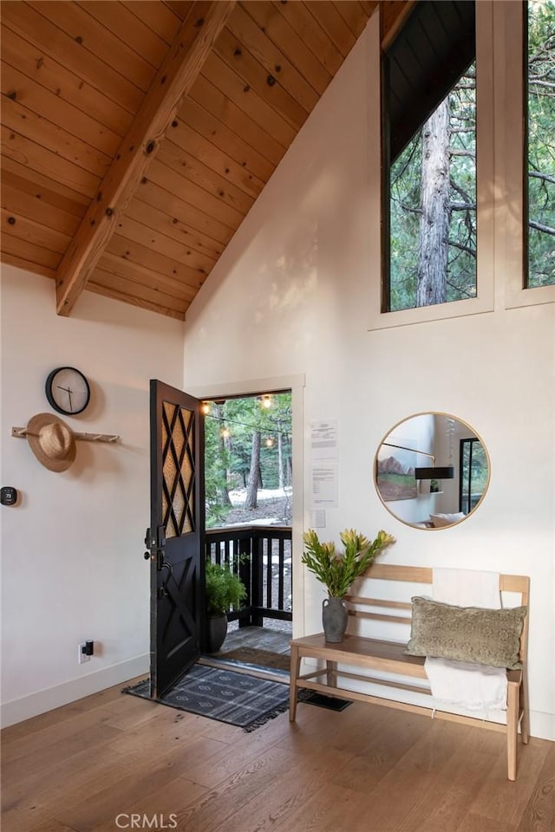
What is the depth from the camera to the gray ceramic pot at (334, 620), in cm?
355.9
